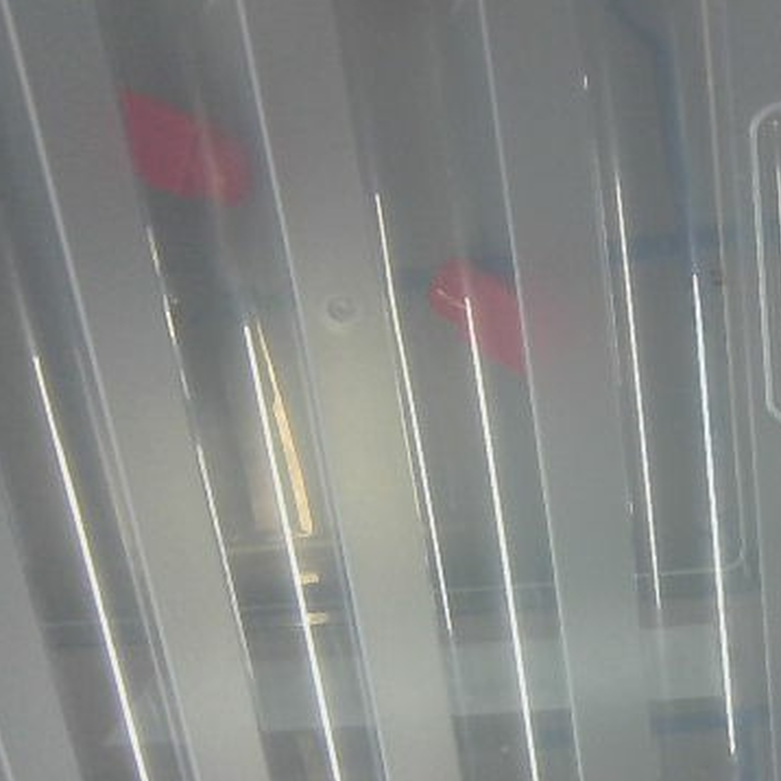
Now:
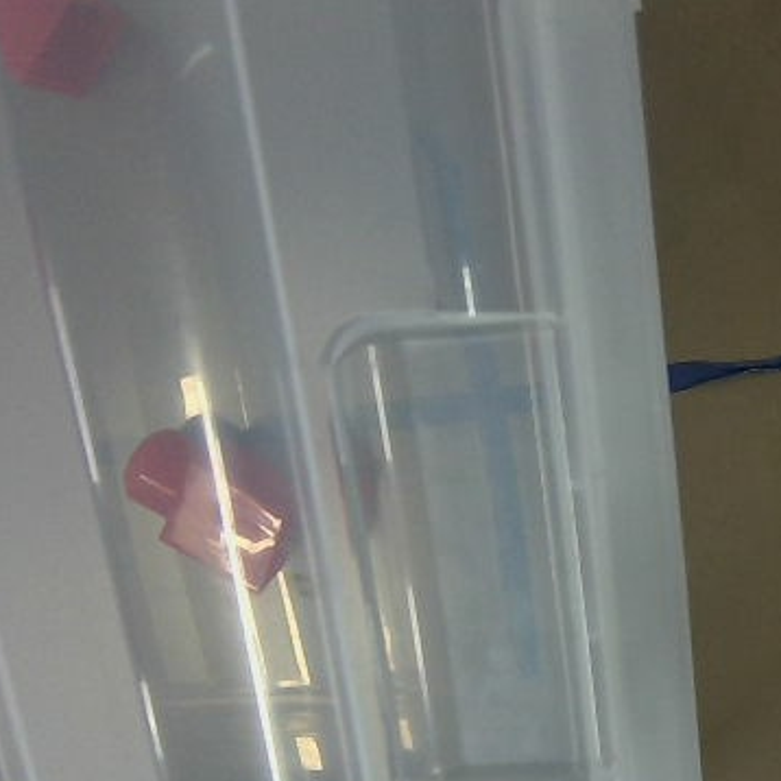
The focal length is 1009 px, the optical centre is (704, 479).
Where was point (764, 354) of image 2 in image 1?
out of view
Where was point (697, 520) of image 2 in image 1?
out of view
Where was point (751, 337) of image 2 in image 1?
out of view
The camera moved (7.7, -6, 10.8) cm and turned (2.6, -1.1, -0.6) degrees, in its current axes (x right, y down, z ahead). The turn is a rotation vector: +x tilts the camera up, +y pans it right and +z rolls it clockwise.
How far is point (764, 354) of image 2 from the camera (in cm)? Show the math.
Match in image 1: out of view, so can't triangulate
Depth ≈ 34.2 cm
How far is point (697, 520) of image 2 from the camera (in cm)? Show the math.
Match in image 1: out of view, so can't triangulate
Depth ≈ 35.6 cm
